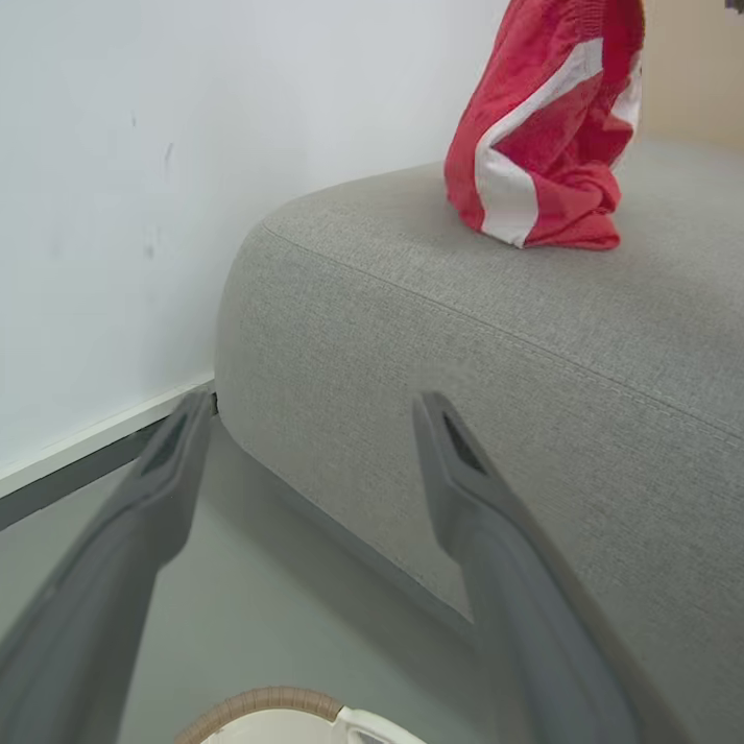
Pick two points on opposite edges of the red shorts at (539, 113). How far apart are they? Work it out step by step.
Physical size ≈ 11.7 cm
Edges: (469, 103), (635, 128)
Apparent size = sqrt((635 - 469)^2 + (128 - 103)^2) = 168 px
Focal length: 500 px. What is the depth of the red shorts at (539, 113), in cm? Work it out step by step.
Distance from the camera = focal length * physical size / apparent size = 500 * 11.7 / 168 = 34.8 cm
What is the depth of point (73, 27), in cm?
37.9
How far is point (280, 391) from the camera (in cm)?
42.9
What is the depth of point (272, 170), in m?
0.593
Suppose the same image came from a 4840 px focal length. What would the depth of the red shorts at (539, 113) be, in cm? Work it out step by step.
Distance from the camera = focal length * physical size / apparent size = 4840 * 11.7 / 168 = 337.1 cm
